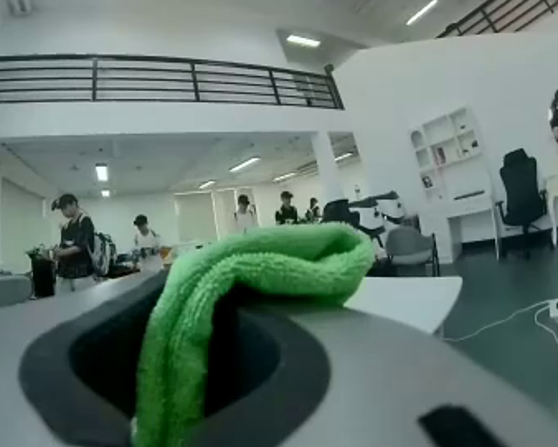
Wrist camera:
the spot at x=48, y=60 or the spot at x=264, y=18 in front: the spot at x=48, y=60
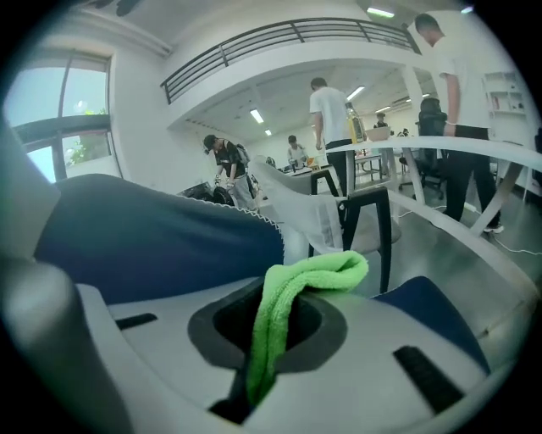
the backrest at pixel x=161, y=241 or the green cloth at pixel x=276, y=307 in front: the green cloth
